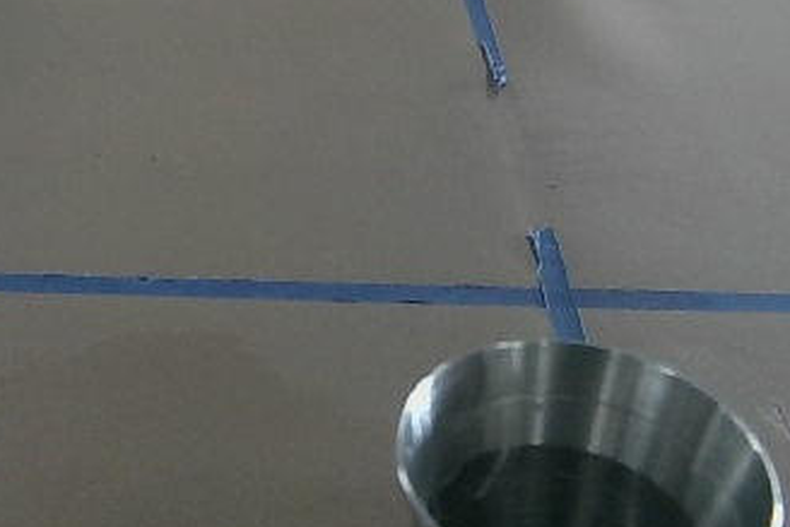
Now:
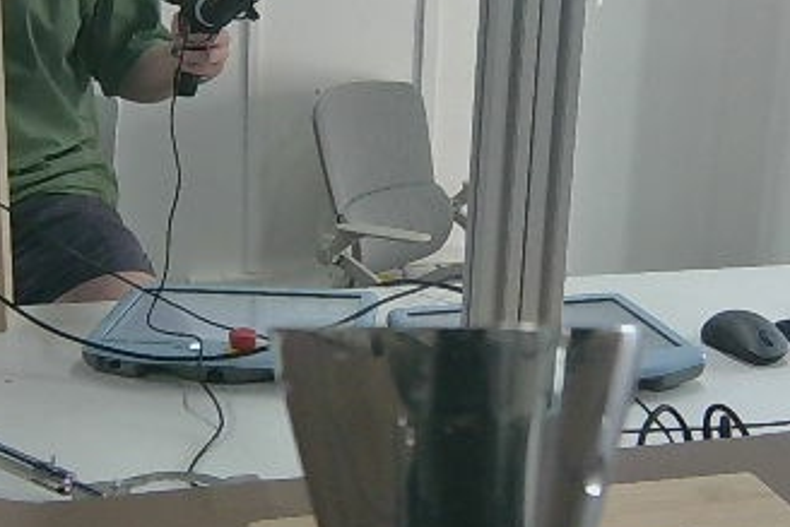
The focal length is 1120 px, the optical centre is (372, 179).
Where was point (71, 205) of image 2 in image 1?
out of view
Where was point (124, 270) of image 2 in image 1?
out of view
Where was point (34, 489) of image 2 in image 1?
out of view
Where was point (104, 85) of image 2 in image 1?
out of view
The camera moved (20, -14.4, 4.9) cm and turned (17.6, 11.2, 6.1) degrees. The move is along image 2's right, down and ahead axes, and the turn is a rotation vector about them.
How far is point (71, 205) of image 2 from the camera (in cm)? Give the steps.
In image 1: out of view, so can't triangulate
Depth ≈ 156.2 cm
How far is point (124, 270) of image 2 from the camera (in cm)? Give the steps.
In image 1: out of view, so can't triangulate
Depth ≈ 151.1 cm
